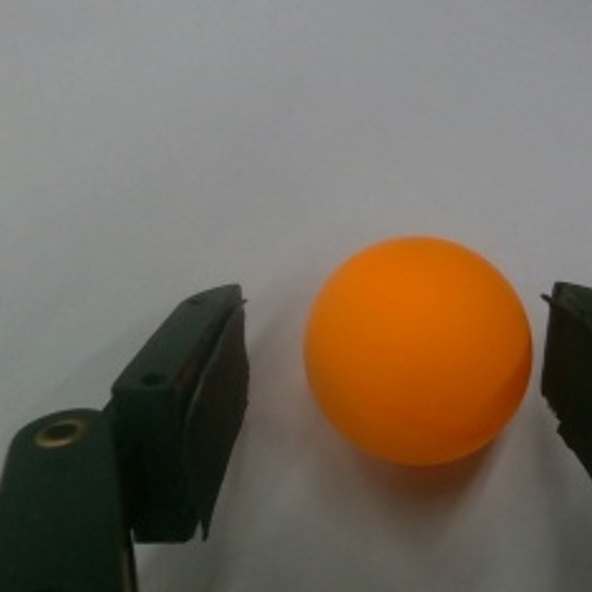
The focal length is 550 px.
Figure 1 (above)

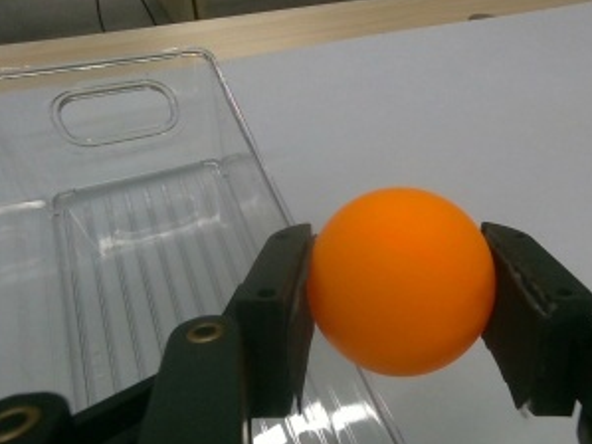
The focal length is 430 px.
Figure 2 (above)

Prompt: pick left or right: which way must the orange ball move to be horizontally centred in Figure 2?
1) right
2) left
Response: 2) left

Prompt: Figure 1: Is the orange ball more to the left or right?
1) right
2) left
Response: 1) right

